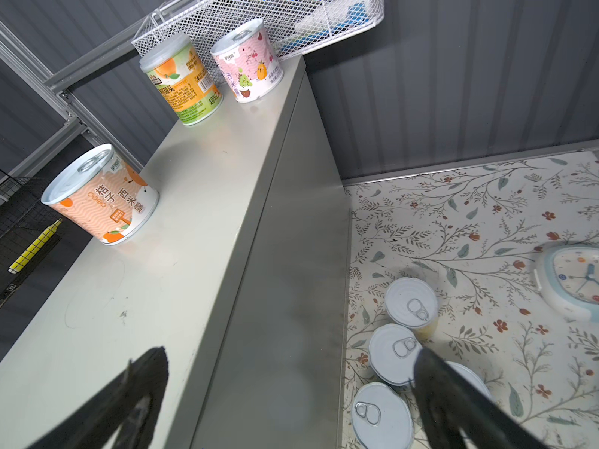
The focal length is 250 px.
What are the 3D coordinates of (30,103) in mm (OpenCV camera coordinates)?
(-687, -289, 607)

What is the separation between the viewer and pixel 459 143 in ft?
1.900

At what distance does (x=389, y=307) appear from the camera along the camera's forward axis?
1.326 feet

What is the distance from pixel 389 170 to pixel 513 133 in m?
0.252

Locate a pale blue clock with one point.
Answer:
(597,283)

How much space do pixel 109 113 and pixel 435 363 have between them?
2.973 feet

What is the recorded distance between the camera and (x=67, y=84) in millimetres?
608

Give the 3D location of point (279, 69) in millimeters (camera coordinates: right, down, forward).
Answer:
(-27, -192, 327)

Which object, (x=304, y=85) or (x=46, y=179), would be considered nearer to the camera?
(x=304, y=85)

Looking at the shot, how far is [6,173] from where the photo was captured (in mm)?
559

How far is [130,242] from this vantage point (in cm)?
24.4

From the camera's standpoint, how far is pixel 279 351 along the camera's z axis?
0.229m

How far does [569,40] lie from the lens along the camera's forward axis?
411 mm

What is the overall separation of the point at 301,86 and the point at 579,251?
0.459m

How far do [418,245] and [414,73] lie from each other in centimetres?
31.2

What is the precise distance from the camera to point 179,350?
14.7 centimetres

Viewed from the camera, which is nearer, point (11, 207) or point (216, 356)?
point (216, 356)

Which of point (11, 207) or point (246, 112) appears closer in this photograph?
point (246, 112)
